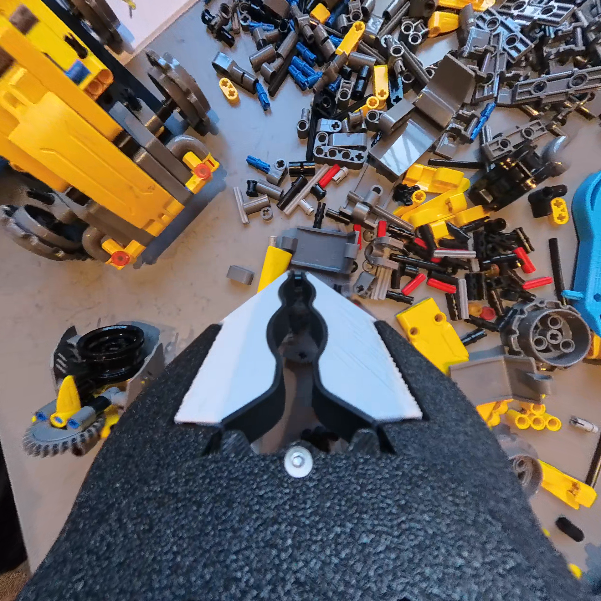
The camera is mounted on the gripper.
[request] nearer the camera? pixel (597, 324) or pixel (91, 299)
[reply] pixel (597, 324)
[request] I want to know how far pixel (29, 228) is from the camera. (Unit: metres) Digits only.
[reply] 0.132
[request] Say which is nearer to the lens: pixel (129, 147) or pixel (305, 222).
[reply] pixel (129, 147)
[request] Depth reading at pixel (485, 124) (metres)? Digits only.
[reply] 0.153
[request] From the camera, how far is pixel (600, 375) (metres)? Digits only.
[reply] 0.145
